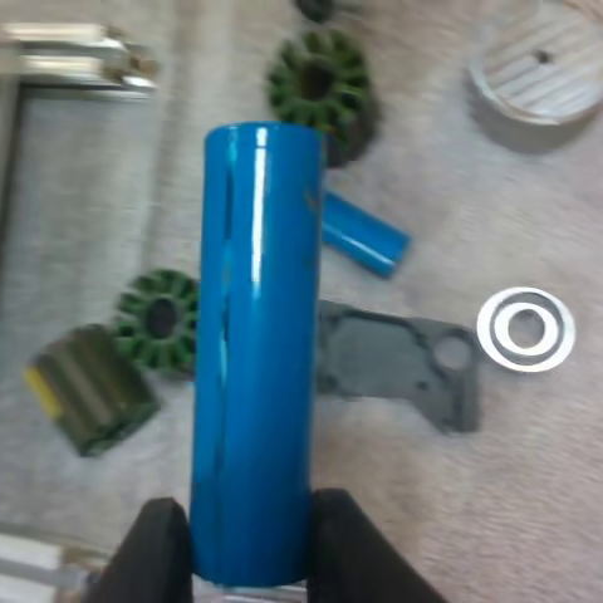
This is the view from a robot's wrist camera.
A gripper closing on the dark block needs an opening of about 3.6 centimeters.
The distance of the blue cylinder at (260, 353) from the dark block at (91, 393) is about 21.3 centimeters.
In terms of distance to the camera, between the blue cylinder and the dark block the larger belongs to the dark block.
